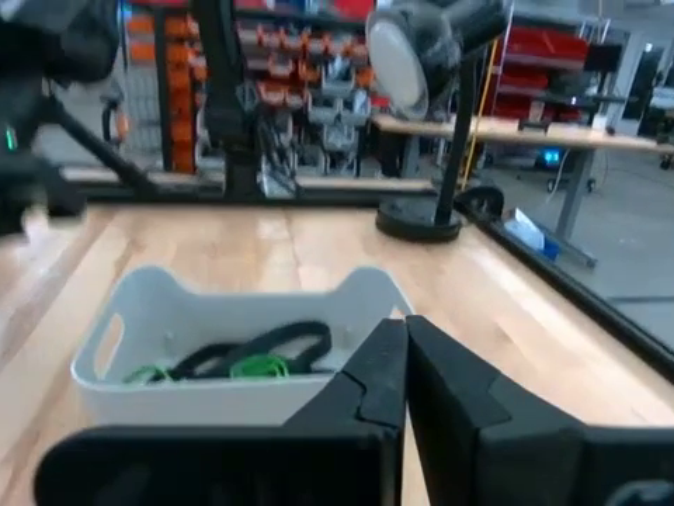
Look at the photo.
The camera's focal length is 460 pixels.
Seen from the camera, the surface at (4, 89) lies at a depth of 326 millimeters.
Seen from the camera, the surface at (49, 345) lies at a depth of 377 millimeters.
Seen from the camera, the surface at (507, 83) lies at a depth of 3634 millimeters.
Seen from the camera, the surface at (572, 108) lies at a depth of 3558 millimeters.
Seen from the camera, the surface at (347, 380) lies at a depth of 72 millimeters.
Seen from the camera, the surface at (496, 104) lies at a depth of 3466 millimeters.
